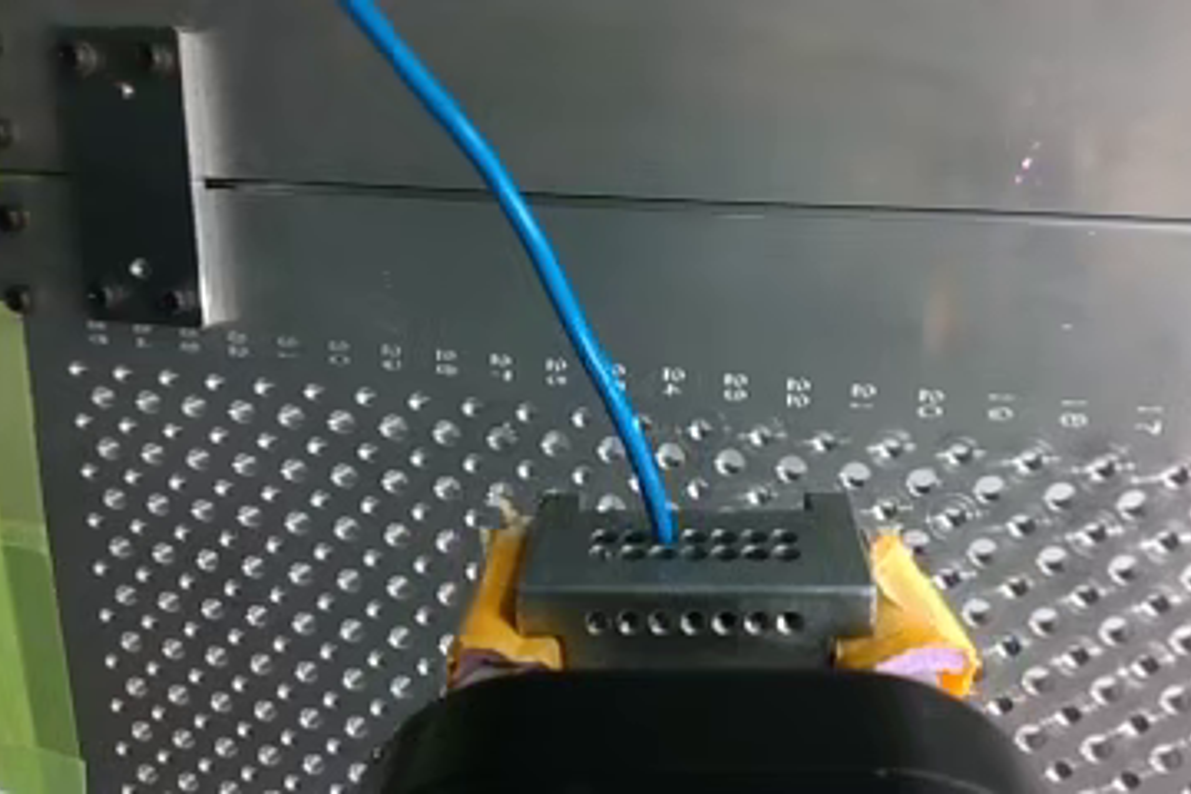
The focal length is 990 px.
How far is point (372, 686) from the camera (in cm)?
37.7
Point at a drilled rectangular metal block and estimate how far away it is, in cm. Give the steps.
Pixel: (742, 597)
Endpoints: (520, 584), (871, 579)
Apparent span = sqrt((871 - 520)^2 + (584 - 579)^2) = 351 px
Physical span: about 4.0 cm
Distance = focal length * physical span / apparent span = 990 * 4.0 / 351 = 11.3 cm
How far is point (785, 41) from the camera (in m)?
0.286
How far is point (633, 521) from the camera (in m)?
0.125
